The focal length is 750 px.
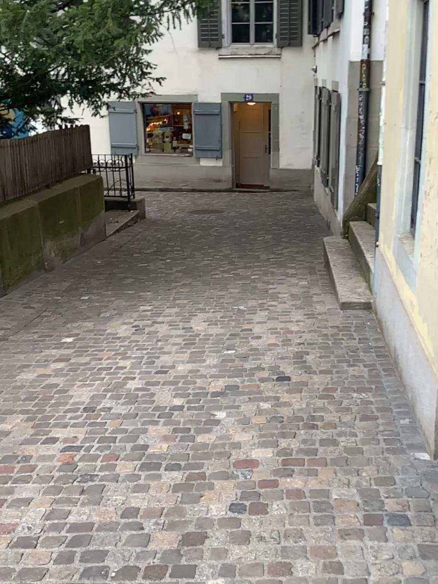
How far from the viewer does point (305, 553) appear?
266cm

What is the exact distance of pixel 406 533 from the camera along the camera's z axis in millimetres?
2738

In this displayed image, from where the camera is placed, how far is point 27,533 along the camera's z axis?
9.60 feet

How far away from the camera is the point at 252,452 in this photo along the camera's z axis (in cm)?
353

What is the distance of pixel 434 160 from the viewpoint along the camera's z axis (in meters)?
3.41

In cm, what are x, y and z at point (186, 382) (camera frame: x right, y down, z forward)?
(-20, 55, 453)

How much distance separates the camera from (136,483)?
329cm

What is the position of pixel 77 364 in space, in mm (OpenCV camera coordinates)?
(-946, 486, 5022)

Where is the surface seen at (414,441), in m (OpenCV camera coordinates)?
(0.93, 0.72, 3.51)

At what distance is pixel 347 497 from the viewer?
303 cm

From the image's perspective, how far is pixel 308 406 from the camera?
4019mm

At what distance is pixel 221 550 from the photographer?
107 inches
